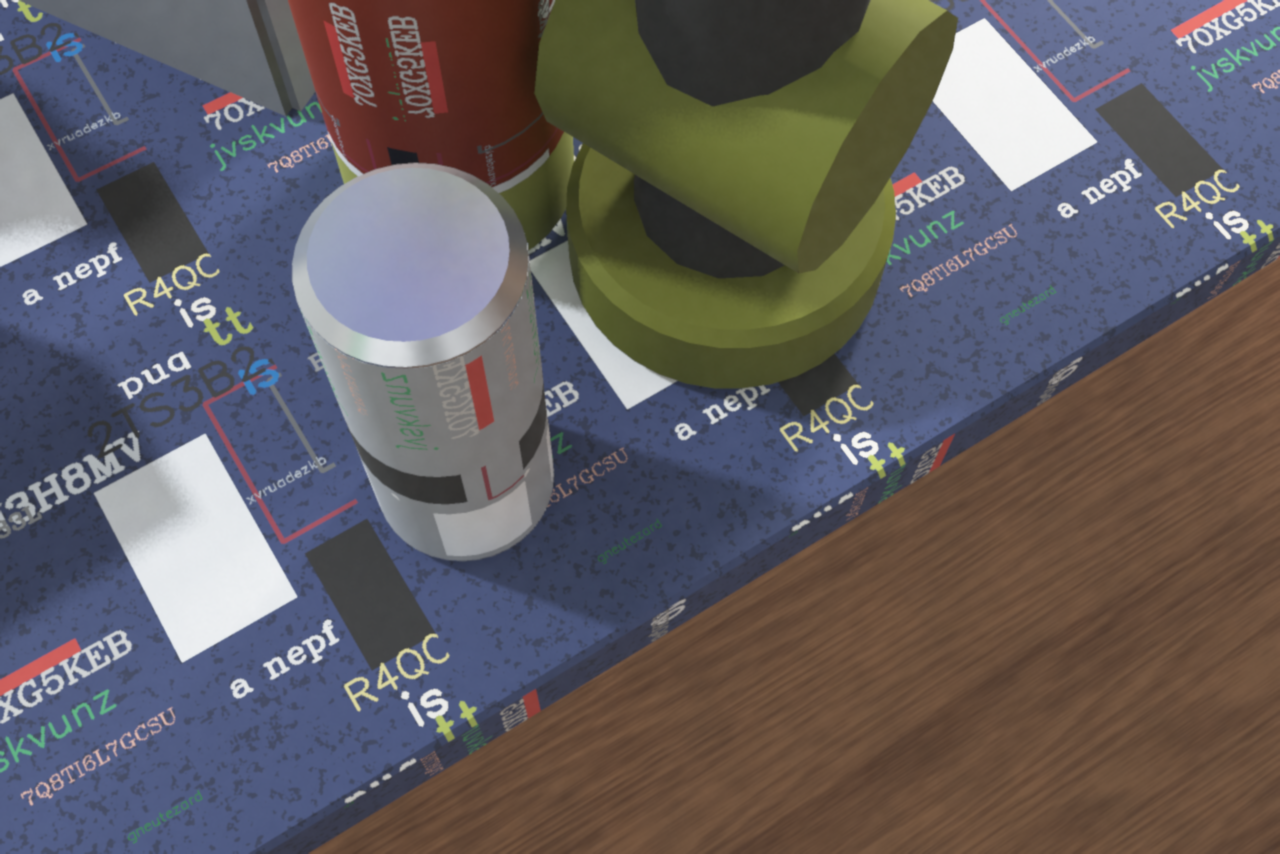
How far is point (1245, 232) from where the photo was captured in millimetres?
496

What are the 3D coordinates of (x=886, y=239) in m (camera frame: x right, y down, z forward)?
(0.075, -0.057, 0.455)

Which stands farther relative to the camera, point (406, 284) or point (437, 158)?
point (437, 158)

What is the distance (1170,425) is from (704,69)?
126.4 cm

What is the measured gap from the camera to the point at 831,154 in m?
0.361

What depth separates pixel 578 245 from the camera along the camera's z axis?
454mm

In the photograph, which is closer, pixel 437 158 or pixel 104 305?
pixel 437 158

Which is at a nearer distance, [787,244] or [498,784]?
[787,244]

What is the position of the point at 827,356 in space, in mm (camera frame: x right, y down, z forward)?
(58, -22, 469)

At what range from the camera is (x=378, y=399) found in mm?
345

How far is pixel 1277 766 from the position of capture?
1.368m

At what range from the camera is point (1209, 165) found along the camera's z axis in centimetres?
50.7

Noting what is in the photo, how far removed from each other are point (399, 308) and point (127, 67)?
24.9cm

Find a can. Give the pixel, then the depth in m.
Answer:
(432,353), 0.327 m

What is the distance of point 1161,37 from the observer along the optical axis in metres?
0.529

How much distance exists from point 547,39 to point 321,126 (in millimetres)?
150

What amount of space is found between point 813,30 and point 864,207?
8.6 cm

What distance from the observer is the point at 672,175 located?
39.1 centimetres
